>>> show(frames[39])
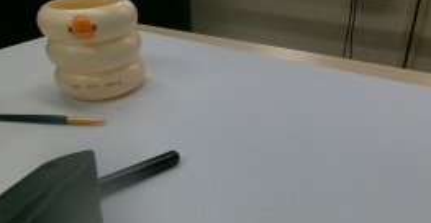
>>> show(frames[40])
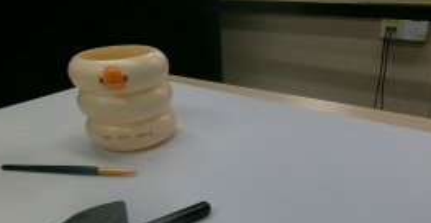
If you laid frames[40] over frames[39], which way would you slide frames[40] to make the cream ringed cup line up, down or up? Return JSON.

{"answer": "up"}

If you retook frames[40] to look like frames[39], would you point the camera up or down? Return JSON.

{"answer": "down"}

